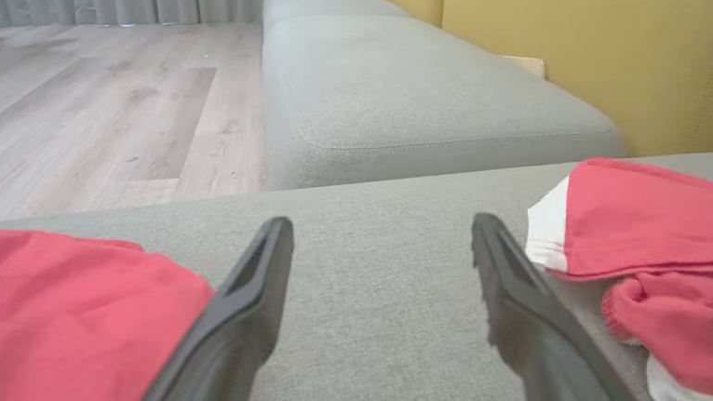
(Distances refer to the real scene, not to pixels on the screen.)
Query: What distance is there between pixel (x=106, y=158) and pixel (x=712, y=56)?
Result: 57.0 inches.
Query: What's the distance to pixel (x=323, y=34) from the camera position?
Result: 44.4 inches.
Query: Tell me if pixel (x=106, y=158) is beyond 100 inches from the camera. Yes or no?
Result: No.
Query: What's the range from the camera to pixel (x=643, y=192)?
Result: 10.8 inches.
Query: Find the real distance, not the image one, between pixel (x=242, y=75) and pixel (x=20, y=213).
Result: 50.1 inches.
Query: How much depth separates pixel (x=380, y=198) from pixel (x=20, y=213)?
Result: 26.4 inches.
